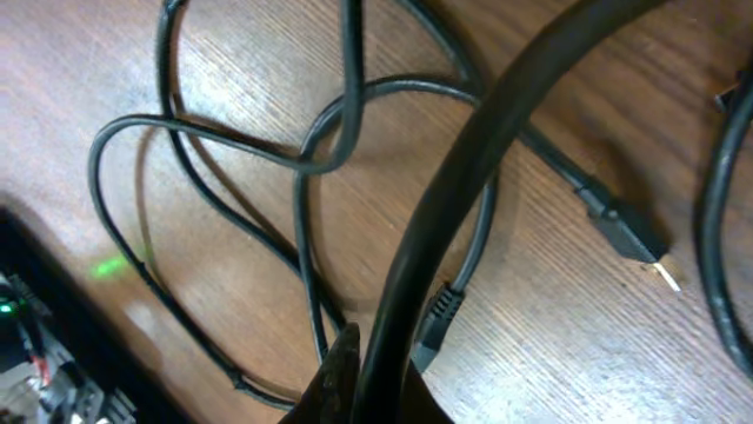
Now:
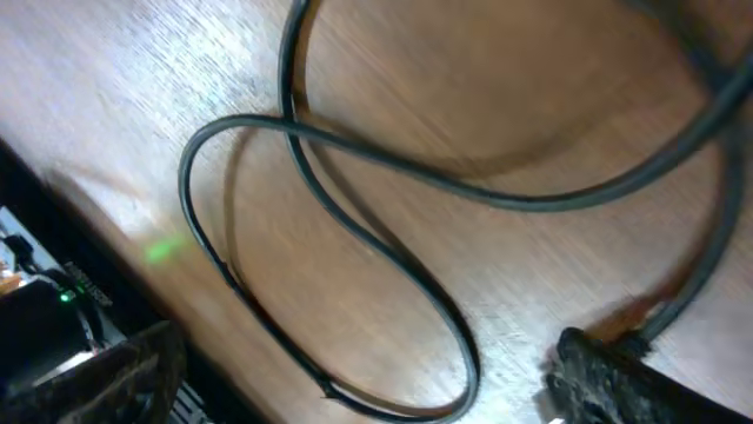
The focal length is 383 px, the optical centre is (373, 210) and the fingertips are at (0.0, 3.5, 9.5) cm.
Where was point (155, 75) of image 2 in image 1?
[74, 94]
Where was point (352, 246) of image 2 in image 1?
[235, 233]
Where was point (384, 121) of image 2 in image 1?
[242, 116]
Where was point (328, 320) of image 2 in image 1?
[231, 312]
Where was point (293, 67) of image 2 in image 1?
[169, 73]
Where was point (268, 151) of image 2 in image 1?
[164, 152]
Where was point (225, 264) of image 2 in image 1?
[143, 264]
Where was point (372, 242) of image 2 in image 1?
[247, 226]
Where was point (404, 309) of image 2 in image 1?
[282, 289]
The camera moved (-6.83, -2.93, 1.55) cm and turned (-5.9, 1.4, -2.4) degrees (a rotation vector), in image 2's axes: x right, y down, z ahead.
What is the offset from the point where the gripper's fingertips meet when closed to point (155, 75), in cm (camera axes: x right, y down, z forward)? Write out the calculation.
Match in image 1: (74, 94)
Lens distortion: small
Without the rotation = (74, 94) rotated by (5.9, -1.4, 2.4) degrees = (52, 33)
Shift in x = 52 − 155 = -103 px
Pixels from centre = 52 − 373 = -321 px
Depth = (focal length × move right − pixels from centre × move ahead) / shift = (383 × (-6.83) − (-321) × 1.55) / (-103) = (-2615.89 − (-497.55)) / (-103) = -2118.34 / (-103) = 20.6 cm
Right of the camera = (x − centre x) × depth / focal length = (155 − 373) × 20.6 / 383 = -11.7 cm
Down from the camera = (y − centre y) × depth / focal length = (75 − 210) × 20.6 / 383 = -7.3 cm
Offset = (right, down, depth) − fingertips = (-11.7, -7.3, 20.6) − (0.0, 3.5, 9.5) = (-11.7, -10.8, 11.1) cm
Would closing now pinch that exact spot? no
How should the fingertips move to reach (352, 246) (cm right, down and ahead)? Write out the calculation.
Match in image 1: (235, 233)
Lens distortion: small
Without the rotation = (235, 233) rotated by (5.9, -1.4, 2.4) degrees = (224, 188)
Shift in x = 224 − 352 = -128 px
Pixels from centre = 224 − 373 = -149 px
Depth = (focal length × move right − pixels from centre × move ahead) / shift = (383 × (-6.83) − (-149) × 1.55) / (-128) = (-2615.89 − (-230.95)) / (-128) = -2384.94 / (-128) = 18.6 cm
Right of the camera = (x − centre x) × depth / focal length = (352 − 373) × 18.6 / 383 = -1.0 cm
Down from the camera = (y − centre y) × depth / focal length = (246 − 210) × 18.6 / 383 = 1.7 cm
Offset = (right, down, depth) − fingertips = (-1.0, 1.7, 18.6) − (0.0, 3.5, 9.5) = (-1.0, -1.8, 9.1) cm
Would closing now pinch that exact spot? no
